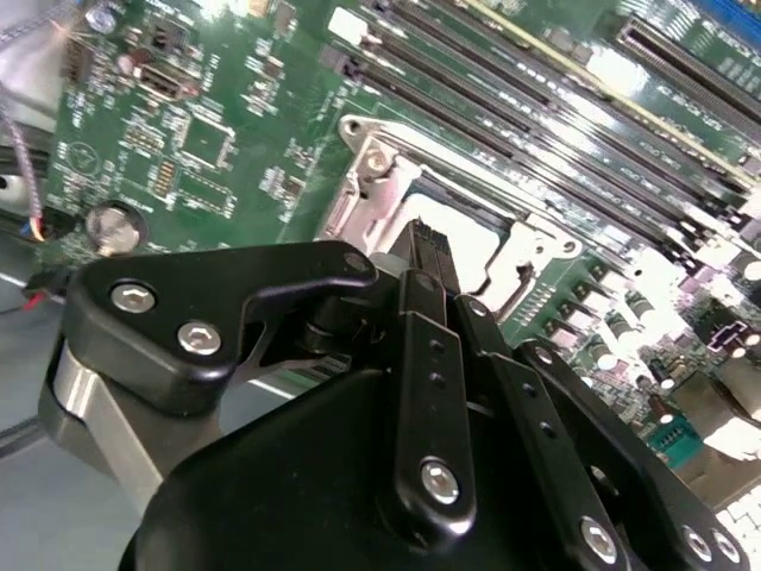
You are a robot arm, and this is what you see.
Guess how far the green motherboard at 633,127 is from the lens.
15.9 centimeters

